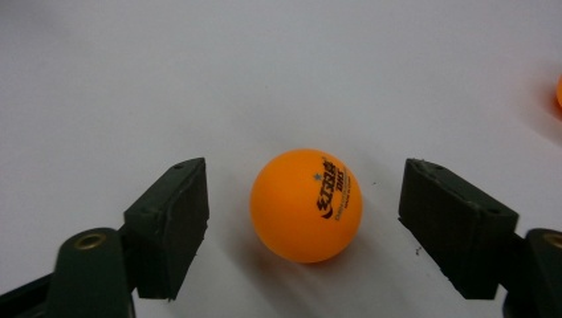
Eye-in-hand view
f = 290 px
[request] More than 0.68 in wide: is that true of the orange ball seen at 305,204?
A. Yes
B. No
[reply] A
